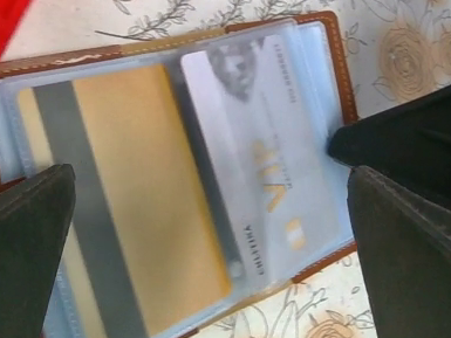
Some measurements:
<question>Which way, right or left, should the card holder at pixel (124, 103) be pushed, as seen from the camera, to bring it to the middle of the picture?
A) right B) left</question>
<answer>A) right</answer>
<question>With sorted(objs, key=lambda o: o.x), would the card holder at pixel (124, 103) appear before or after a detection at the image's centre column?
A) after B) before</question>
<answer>B) before</answer>
